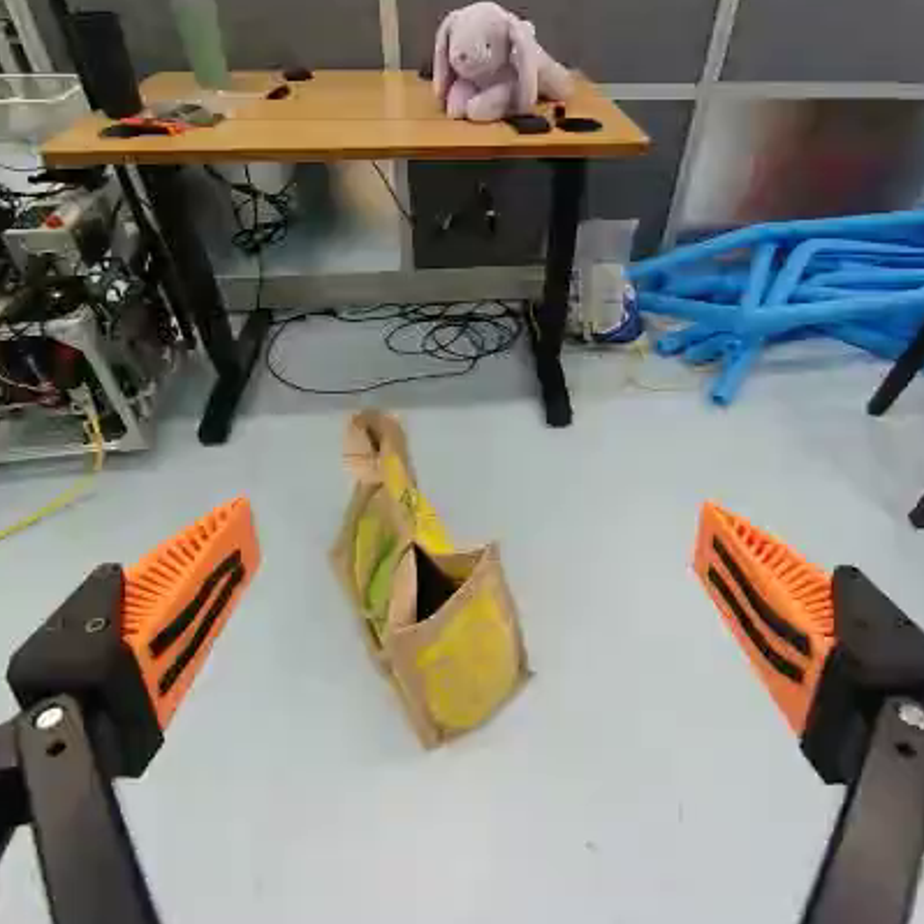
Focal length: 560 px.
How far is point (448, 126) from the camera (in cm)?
104.5
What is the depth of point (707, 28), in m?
1.452
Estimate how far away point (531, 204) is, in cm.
167.6
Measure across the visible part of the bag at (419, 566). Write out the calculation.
True size ~ 54.4 cm
Endpoints: (355, 416), (484, 719)
Apparent size = sqrt((484 - 355)**2 + (719 - 416)**2) = 329 px
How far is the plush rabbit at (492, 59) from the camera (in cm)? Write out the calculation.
True size ~ 20.4 cm
Endpoints: (434, 73), (540, 49)
Apparent size = sqrt((540 - 434)**2 + (73 - 49)**2) = 109 px
Depth = focal length * true size / apparent size = 560 * 20.4 / 109 = 104.8 cm
